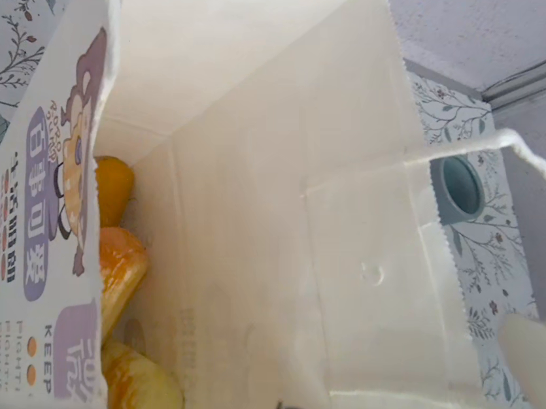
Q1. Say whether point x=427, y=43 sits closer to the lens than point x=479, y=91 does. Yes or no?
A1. yes

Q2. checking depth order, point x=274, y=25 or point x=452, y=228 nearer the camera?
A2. point x=274, y=25

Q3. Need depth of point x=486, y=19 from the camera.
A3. 760 millimetres

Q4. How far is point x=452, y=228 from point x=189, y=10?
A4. 597 millimetres

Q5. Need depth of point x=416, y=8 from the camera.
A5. 715 millimetres

